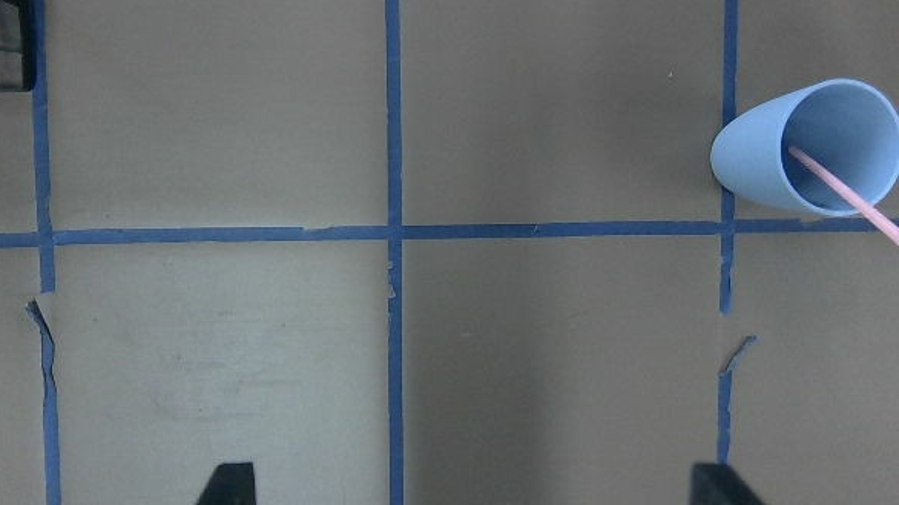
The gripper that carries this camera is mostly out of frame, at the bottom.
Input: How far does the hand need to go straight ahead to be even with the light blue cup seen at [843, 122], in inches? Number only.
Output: 12.0
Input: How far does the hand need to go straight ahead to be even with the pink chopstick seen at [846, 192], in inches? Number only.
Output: 10.4
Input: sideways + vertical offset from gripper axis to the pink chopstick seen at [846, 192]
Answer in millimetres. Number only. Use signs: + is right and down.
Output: (239, -47)
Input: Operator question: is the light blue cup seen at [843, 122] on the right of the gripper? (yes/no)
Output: Yes.
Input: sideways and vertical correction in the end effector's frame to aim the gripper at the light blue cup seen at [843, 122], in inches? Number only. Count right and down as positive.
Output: (10.2, -3.5)
